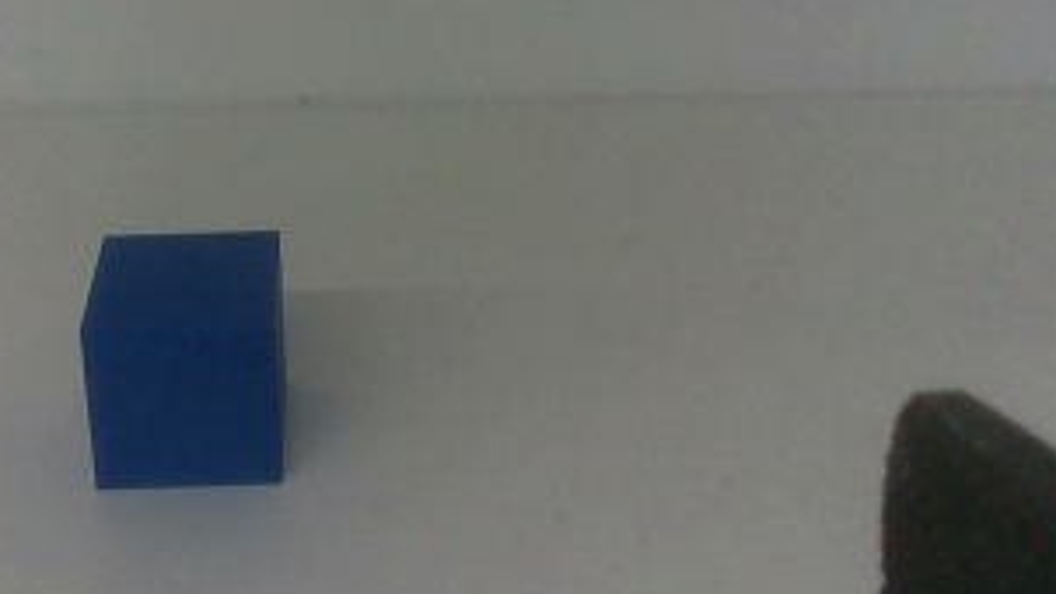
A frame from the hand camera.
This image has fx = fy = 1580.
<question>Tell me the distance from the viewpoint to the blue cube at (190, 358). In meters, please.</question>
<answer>0.407 meters from the camera.</answer>
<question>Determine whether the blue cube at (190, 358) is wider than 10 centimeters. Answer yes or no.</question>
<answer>No.</answer>
